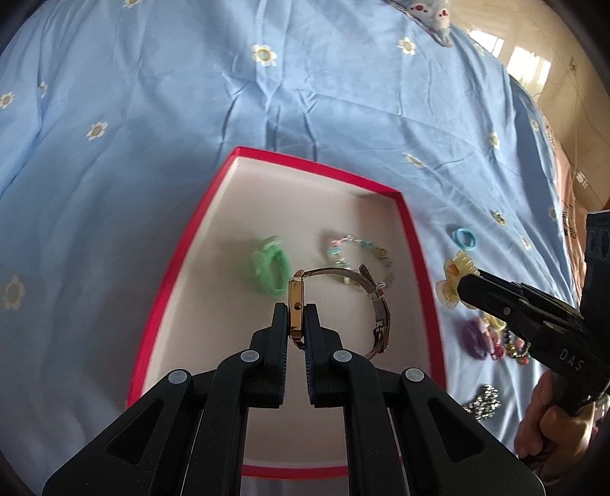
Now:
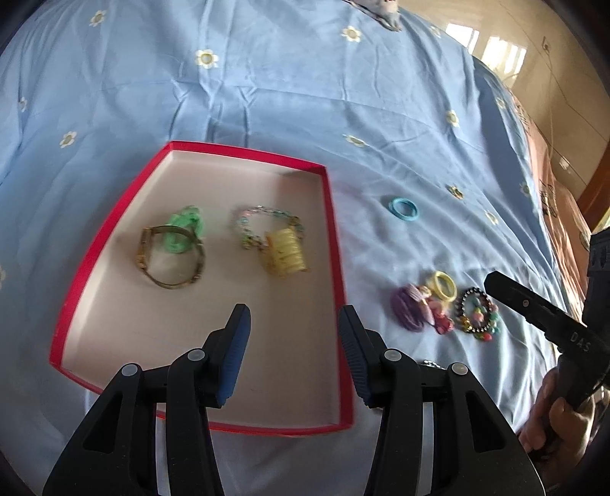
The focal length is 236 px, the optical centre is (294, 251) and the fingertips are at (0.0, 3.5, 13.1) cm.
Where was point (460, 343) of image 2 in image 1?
[507, 367]
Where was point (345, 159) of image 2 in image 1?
[411, 182]
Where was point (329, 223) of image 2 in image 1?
[415, 257]
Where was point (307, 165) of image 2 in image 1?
[384, 189]
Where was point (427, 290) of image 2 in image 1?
[487, 320]
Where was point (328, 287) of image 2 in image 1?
[419, 324]
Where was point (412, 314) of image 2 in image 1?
[478, 345]
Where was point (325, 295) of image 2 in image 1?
[415, 333]
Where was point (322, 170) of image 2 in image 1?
[398, 196]
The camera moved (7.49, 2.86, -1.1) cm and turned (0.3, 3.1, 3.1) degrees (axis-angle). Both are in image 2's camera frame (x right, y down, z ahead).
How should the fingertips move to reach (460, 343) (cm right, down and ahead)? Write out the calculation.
Same point in image 1: (507, 367)
Lens distortion: too large to triangulate
Depth by eye ≈ 18.1 cm
Right of the camera ≈ 16.9 cm
Down from the camera ≈ 9.3 cm
From the fingertips = (right, down, depth) − fingertips = (16.9, 9.3, 18.1) − (0.0, 3.5, 13.1) = (16.9, 5.8, 5.0) cm
Would closing now pinch that exact spot? no
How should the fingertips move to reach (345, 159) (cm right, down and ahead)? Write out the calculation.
Same point in image 1: (411, 182)
Lens distortion: too large to triangulate
Depth by eye ≈ 31.8 cm
Right of the camera ≈ 7.5 cm
Down from the camera ≈ -13.3 cm
From the fingertips = (right, down, depth) − fingertips = (7.5, -13.3, 31.8) − (0.0, 3.5, 13.1) = (7.5, -16.8, 18.7) cm
Would closing now pinch that exact spot? no
